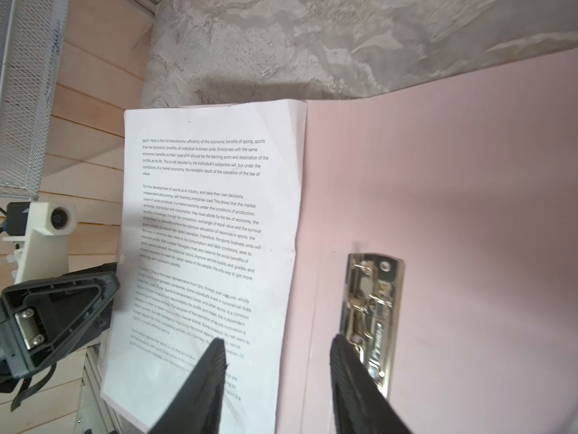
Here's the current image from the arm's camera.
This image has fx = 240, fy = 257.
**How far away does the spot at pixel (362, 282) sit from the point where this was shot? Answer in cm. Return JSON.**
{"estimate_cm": 16.9}

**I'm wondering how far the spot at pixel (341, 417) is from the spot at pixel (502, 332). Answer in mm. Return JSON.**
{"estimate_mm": 98}

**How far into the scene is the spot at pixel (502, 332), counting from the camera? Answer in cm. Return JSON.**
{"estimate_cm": 12.8}

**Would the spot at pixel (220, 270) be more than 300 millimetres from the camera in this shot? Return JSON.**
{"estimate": false}

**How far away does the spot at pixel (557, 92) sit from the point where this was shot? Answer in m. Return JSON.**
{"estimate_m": 0.124}

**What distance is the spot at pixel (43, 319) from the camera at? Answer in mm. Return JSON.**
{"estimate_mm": 181}

